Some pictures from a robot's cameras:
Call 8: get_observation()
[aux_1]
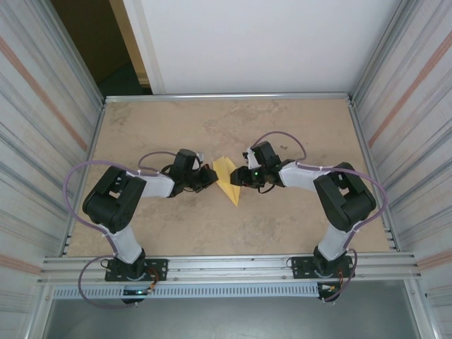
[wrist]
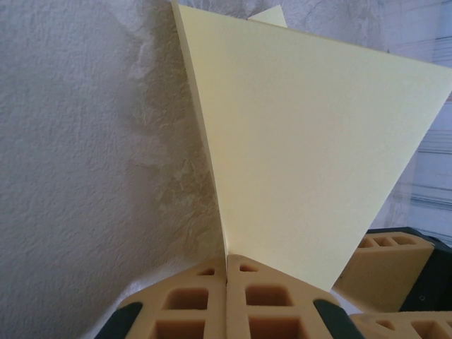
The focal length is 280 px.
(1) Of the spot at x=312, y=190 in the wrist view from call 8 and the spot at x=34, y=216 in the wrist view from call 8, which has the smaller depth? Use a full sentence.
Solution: Looking at the spot at x=312, y=190 in the wrist view from call 8 and the spot at x=34, y=216 in the wrist view from call 8, what sits nearer the lens is the spot at x=34, y=216 in the wrist view from call 8.
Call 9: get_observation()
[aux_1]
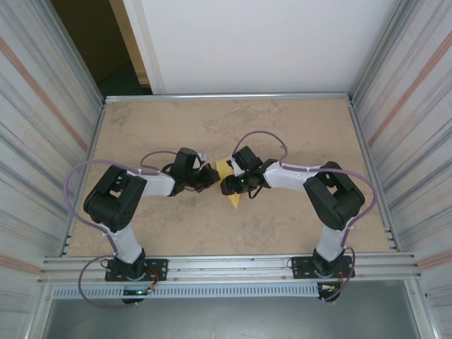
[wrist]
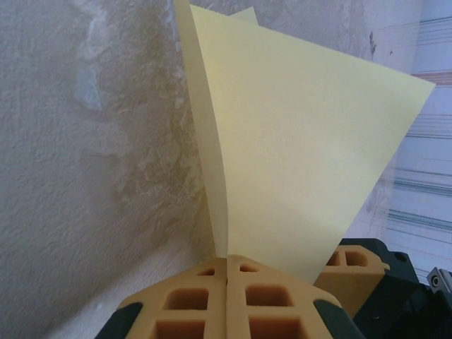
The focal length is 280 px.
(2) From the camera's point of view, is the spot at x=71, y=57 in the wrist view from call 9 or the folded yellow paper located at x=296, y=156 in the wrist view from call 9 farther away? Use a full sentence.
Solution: In terms of distance to the camera, between the folded yellow paper located at x=296, y=156 in the wrist view from call 9 and the spot at x=71, y=57 in the wrist view from call 9 the larger belongs to the folded yellow paper located at x=296, y=156 in the wrist view from call 9.
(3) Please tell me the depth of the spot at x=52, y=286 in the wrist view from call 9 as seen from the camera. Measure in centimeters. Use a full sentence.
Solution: Looking through the camera, the spot at x=52, y=286 in the wrist view from call 9 is about 7.7 cm away.
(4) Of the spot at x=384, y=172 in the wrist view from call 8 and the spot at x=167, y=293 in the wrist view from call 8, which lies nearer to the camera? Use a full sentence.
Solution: Of the spot at x=384, y=172 in the wrist view from call 8 and the spot at x=167, y=293 in the wrist view from call 8, the shallower in depth is the spot at x=167, y=293 in the wrist view from call 8.
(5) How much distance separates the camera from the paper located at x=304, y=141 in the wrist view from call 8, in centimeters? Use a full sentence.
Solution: The estimated depth of the paper located at x=304, y=141 in the wrist view from call 8 from the camera is 10.1 cm.
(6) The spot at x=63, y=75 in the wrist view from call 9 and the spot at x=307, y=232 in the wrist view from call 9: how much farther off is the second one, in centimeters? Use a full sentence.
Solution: The camera's distance to the spot at x=307, y=232 in the wrist view from call 9 is greater than its distance to the spot at x=63, y=75 in the wrist view from call 9 by 4.2 cm.
